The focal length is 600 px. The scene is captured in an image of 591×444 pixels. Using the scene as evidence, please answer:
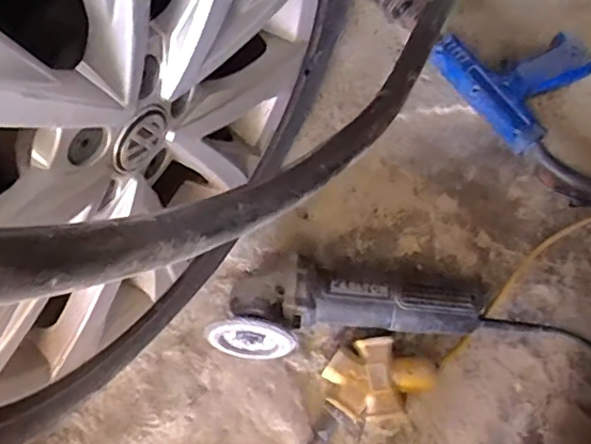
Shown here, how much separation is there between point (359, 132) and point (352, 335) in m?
0.372

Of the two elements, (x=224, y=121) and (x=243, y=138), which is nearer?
(x=224, y=121)

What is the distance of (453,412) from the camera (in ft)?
2.133

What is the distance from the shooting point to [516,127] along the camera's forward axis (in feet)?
2.289

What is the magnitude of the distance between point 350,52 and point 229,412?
0.475 meters

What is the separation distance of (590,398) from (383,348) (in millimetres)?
232

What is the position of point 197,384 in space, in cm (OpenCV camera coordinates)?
(-10.8, 17.8, 66.2)

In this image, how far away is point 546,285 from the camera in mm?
691

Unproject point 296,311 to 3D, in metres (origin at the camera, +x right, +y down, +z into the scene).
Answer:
(0.001, 0.092, 0.619)

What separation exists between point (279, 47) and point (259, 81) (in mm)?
38

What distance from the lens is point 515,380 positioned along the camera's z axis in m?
0.663

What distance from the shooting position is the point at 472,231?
71.5cm

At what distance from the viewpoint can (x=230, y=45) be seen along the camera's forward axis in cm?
44.0

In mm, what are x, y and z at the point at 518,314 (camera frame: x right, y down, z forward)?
(250, 102, 679)

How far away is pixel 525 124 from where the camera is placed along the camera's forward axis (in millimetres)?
701

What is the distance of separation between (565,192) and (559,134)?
0.072 metres

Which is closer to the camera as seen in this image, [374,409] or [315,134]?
[374,409]

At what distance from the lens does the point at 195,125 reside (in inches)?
18.64

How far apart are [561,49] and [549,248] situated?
9.57 inches

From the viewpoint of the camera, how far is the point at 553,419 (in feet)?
2.135

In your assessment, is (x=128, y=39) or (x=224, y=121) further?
(x=224, y=121)

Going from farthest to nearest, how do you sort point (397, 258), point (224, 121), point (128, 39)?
point (397, 258) → point (224, 121) → point (128, 39)

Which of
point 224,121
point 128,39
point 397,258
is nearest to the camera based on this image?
point 128,39
